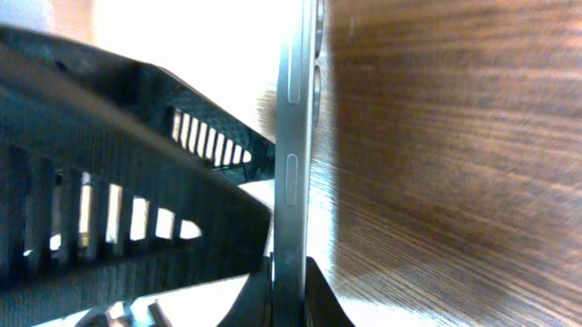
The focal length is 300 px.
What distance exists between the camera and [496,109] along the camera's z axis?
0.267ft

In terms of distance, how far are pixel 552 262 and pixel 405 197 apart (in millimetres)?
42

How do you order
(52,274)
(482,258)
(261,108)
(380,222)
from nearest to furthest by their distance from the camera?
1. (52,274)
2. (482,258)
3. (380,222)
4. (261,108)

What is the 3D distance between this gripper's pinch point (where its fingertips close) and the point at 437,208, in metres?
0.054

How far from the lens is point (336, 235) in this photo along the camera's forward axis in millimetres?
135

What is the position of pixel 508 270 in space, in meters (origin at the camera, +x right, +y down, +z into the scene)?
(0.063, 0.031, 0.084)

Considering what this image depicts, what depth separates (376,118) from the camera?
111 millimetres

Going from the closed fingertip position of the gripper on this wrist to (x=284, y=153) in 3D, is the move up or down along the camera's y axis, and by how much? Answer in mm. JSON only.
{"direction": "up", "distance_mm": 37}

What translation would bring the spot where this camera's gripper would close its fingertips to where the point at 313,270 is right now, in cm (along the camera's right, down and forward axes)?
(0.7, -0.5, -1.4)

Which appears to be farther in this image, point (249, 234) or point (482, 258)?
point (482, 258)

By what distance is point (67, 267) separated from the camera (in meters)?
0.061

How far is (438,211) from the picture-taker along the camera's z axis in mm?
97

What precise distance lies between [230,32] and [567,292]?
0.191m

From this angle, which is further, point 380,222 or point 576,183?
point 380,222

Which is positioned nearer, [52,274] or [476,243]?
[52,274]

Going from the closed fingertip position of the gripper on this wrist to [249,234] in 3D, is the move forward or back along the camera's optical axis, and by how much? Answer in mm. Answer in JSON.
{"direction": "back", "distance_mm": 31}

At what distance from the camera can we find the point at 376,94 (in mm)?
110

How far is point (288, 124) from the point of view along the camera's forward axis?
0.205ft

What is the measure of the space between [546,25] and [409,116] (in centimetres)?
4.1

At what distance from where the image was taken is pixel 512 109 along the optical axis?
7.8cm

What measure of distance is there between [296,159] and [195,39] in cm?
20.1

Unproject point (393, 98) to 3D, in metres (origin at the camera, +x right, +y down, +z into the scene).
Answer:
(0.037, -0.023, 0.105)

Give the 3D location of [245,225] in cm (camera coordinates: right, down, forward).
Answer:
(-0.9, 1.4, 6.4)

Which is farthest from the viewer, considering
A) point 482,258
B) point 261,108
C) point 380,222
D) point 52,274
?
point 261,108

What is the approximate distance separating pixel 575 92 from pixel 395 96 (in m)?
0.047

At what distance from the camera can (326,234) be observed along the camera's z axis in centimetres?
14.1

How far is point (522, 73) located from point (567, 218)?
0.038 meters
